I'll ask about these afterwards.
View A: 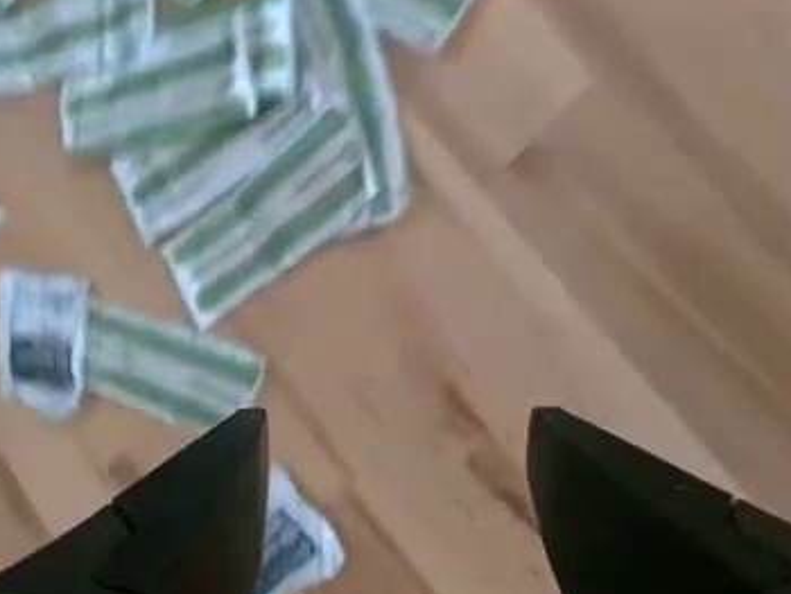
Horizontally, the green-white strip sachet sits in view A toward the left.
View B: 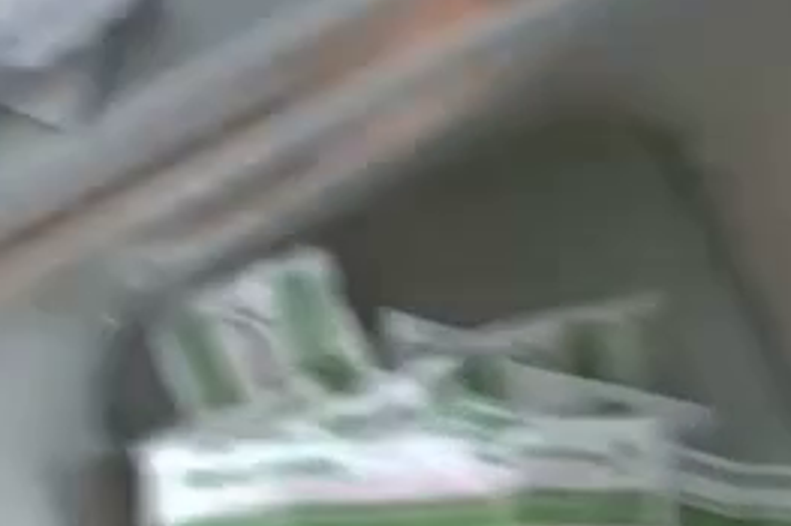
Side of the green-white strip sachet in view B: left.
